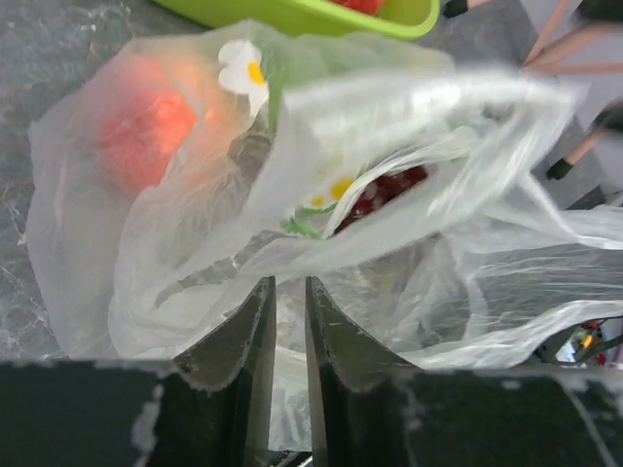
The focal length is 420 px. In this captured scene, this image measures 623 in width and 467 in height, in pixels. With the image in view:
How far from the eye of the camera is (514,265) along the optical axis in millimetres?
288

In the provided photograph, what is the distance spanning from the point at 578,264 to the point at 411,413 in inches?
11.28

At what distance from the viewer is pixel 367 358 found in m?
0.08

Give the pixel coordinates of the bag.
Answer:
[198,224]

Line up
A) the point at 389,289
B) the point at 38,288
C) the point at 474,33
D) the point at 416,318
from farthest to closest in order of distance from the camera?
the point at 474,33, the point at 389,289, the point at 416,318, the point at 38,288

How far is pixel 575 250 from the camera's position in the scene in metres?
0.27

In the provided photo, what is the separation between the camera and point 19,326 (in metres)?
0.21

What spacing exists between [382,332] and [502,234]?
0.366 feet

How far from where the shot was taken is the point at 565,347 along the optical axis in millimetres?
465

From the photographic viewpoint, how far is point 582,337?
19.32 inches

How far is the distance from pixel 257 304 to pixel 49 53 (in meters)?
0.24

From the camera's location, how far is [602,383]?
3.3 centimetres

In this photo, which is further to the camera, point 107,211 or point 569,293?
point 569,293

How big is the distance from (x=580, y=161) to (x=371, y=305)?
1.535 feet

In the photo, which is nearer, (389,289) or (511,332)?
(511,332)

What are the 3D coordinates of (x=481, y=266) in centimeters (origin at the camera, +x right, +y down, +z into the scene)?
(12.1, 2.3, 30.6)

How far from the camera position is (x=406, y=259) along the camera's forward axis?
0.35 metres

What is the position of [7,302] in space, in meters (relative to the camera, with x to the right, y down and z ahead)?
(-0.159, 0.036, 0.212)
